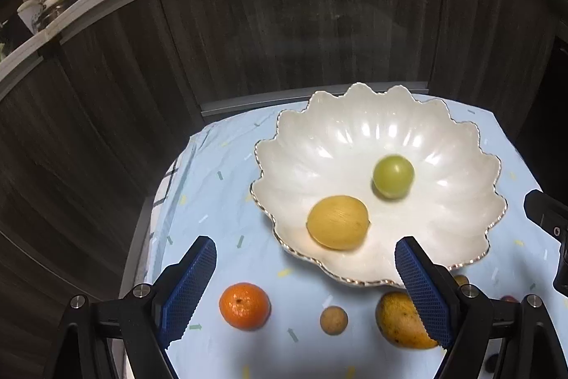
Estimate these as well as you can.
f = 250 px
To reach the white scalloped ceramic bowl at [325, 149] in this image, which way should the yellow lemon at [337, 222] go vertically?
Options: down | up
up
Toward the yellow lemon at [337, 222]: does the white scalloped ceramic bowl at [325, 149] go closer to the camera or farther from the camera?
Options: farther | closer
closer
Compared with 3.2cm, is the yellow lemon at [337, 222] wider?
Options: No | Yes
Yes
